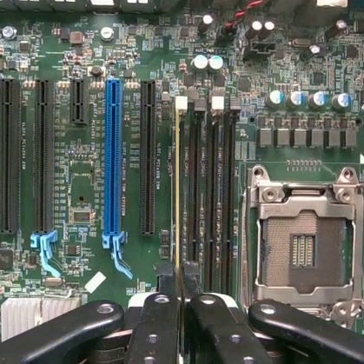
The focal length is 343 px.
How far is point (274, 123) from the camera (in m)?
0.207
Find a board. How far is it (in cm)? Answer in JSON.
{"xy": [82, 182], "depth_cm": 20.6}
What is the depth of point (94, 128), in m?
0.206
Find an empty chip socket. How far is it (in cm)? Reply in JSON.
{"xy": [304, 237], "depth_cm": 20.7}
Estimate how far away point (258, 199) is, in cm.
20.6
